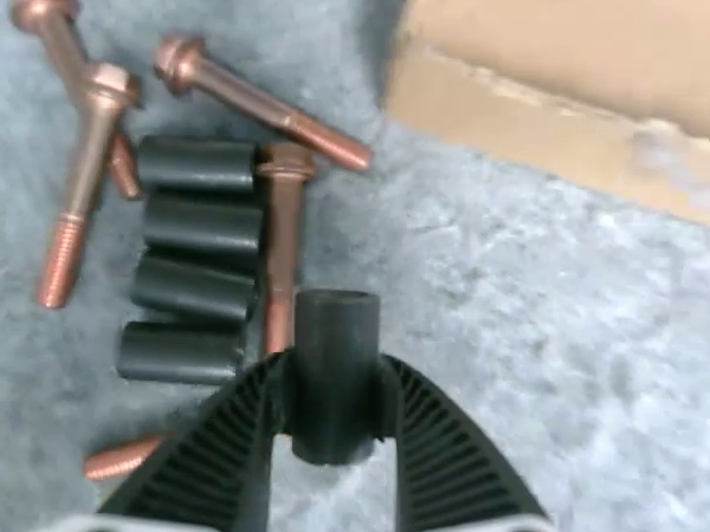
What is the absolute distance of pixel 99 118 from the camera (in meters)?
0.163

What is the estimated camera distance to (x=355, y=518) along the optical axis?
16.6 cm

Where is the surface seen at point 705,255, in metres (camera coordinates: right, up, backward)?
(0.120, 0.003, -0.181)

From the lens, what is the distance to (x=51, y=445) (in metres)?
0.165

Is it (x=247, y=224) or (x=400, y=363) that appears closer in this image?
(x=400, y=363)

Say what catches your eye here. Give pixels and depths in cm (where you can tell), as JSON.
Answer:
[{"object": "cardboard box", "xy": [562, 90]}, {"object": "black sleeve", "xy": [335, 320], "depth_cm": 11.9}]

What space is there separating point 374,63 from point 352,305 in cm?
10.1

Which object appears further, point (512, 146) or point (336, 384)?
point (512, 146)

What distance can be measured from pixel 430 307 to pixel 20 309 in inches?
5.09

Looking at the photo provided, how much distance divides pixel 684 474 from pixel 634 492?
18 millimetres

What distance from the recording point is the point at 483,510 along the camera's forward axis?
81 mm

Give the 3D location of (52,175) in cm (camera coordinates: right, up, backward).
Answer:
(-9.7, 2.9, -17.4)

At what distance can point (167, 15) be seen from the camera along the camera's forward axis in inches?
7.13

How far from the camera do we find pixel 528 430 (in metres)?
0.171

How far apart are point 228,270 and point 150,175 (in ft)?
0.125

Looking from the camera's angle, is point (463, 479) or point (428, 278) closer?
point (463, 479)

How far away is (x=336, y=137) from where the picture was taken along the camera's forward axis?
0.172 meters

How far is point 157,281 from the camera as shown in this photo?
15.9 cm
